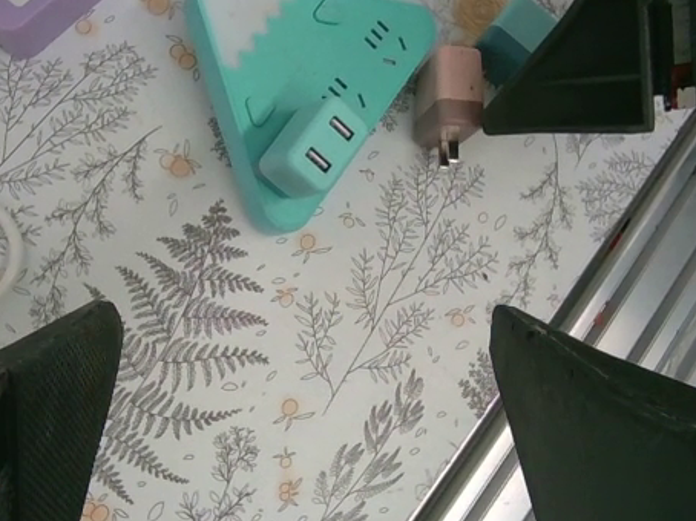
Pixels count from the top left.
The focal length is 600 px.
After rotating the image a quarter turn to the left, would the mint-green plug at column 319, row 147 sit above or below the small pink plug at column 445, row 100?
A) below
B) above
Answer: A) below
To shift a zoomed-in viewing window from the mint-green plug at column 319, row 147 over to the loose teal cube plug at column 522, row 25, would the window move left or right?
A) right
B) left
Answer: A) right
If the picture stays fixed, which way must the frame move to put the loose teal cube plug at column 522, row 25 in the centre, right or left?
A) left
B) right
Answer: B) right
